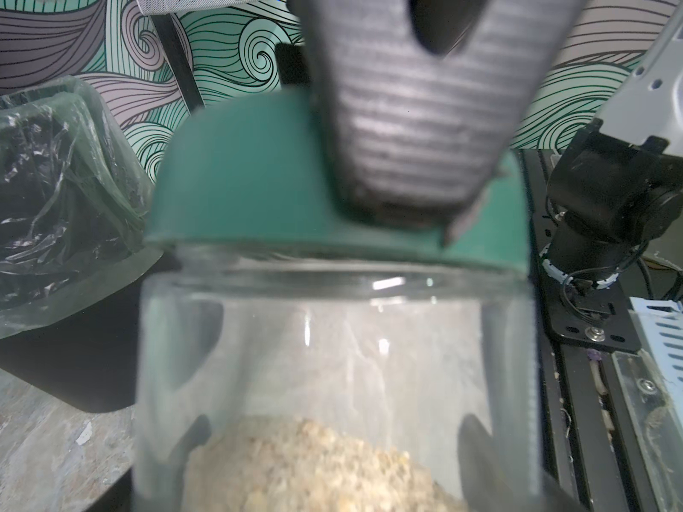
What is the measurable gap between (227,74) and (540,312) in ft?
2.405

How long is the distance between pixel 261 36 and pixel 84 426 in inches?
26.30

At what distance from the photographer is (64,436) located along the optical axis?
0.282 m

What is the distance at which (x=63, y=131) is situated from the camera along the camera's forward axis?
0.605ft

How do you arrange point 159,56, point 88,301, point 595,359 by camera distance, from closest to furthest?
point 88,301 → point 595,359 → point 159,56

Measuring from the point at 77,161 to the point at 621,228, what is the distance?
1.360ft

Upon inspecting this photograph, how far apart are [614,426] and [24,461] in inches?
21.28

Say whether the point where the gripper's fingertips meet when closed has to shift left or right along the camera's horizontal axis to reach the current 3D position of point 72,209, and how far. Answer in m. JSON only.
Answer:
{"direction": "left", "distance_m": 0.184}

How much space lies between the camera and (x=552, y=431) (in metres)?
0.235

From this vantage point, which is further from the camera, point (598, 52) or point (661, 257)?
point (598, 52)

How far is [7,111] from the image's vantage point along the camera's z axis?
16.4 centimetres

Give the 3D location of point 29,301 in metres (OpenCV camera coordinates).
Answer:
(-0.205, 0.028, 0.179)

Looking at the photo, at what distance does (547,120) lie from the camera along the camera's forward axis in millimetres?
536

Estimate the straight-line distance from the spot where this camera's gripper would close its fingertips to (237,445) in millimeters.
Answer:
60

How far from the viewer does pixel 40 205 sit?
0.177 m

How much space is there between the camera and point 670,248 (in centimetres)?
31.9

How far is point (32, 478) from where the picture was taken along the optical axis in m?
0.257

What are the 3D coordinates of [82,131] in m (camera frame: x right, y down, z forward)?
(-0.182, -0.082, 0.194)

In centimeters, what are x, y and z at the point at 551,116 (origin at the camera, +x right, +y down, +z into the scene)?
(37.0, -23.2, 53.0)

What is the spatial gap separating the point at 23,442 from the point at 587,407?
1.774 feet

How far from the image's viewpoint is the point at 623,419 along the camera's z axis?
238 mm

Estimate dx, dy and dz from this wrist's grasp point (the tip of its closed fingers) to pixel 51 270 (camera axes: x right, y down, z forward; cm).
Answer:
(-19.4, -4.3, 9.2)

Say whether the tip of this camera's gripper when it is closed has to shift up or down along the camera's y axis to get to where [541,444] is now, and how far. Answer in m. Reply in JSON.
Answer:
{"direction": "down", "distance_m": 0.092}

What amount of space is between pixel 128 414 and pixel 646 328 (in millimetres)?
523

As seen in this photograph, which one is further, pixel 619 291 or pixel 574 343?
pixel 619 291

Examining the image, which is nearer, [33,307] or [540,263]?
[33,307]

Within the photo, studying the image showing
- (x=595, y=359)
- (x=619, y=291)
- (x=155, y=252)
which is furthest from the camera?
(x=619, y=291)
